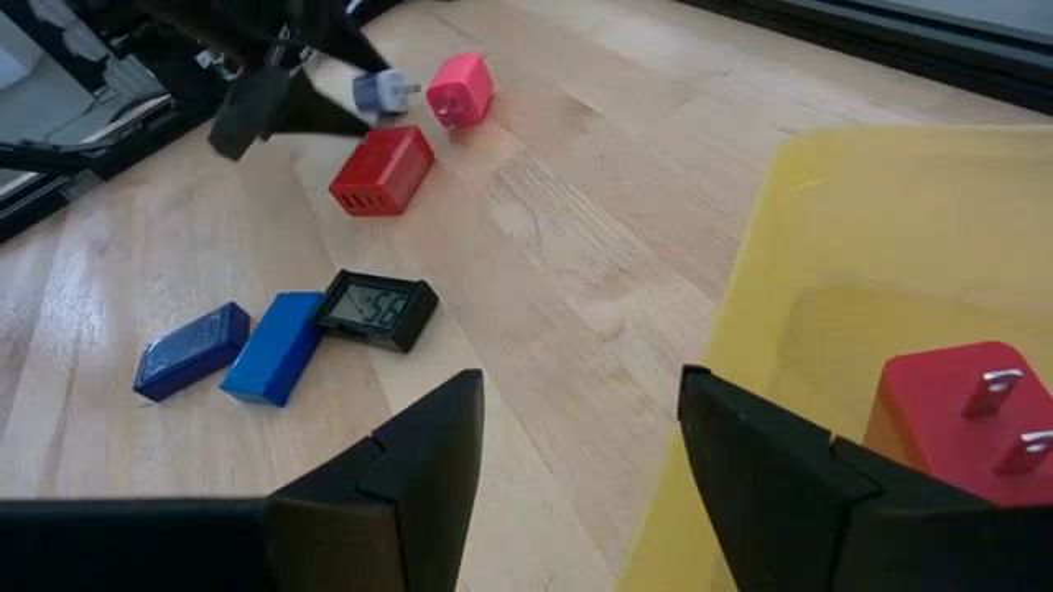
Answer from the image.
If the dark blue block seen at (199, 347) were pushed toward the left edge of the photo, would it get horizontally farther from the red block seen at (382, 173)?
yes
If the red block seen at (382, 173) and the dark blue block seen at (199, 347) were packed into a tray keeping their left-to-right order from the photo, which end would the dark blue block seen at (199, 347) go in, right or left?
left
